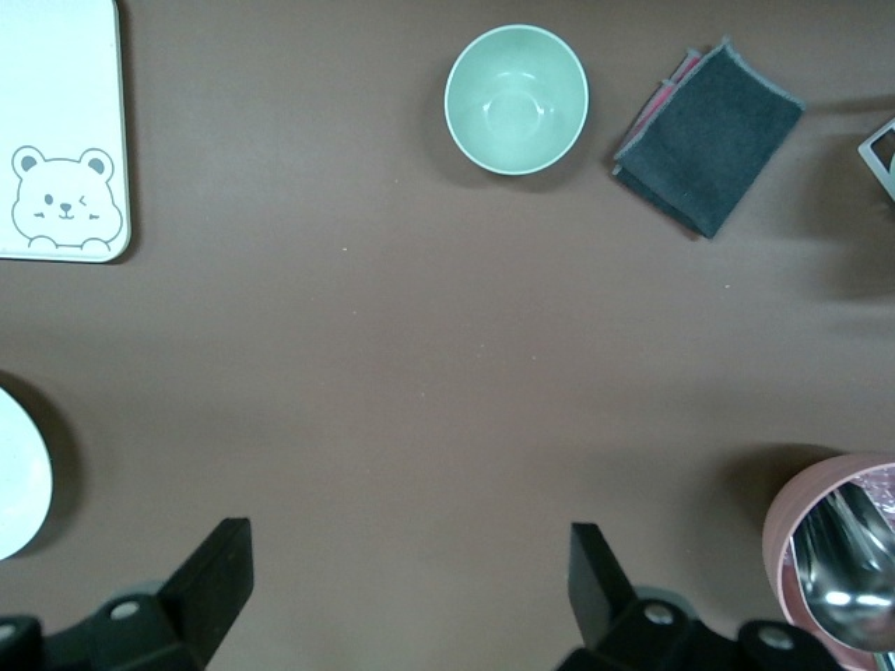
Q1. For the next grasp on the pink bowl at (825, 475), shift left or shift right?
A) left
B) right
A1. B) right

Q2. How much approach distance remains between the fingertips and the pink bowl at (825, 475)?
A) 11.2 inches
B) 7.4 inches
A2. A) 11.2 inches

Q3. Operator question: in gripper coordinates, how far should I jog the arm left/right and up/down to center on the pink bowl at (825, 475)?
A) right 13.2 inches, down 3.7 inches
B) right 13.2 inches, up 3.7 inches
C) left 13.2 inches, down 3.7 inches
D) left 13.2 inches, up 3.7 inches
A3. A) right 13.2 inches, down 3.7 inches

